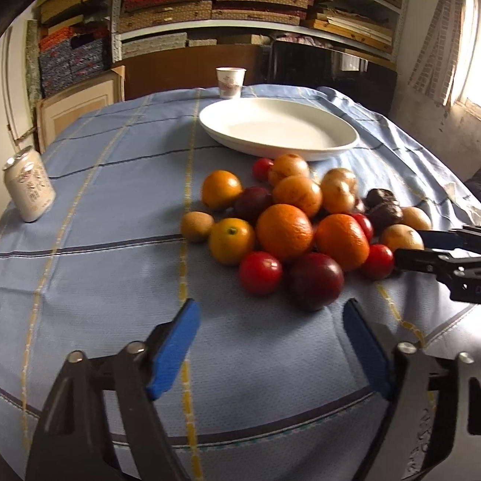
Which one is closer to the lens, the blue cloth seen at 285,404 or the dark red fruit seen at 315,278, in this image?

The blue cloth

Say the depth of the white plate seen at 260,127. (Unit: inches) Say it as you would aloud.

Fourteen inches

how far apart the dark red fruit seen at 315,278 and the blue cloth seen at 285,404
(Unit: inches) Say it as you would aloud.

Three inches

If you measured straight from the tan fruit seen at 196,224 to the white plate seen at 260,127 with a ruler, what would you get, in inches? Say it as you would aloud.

Ten inches

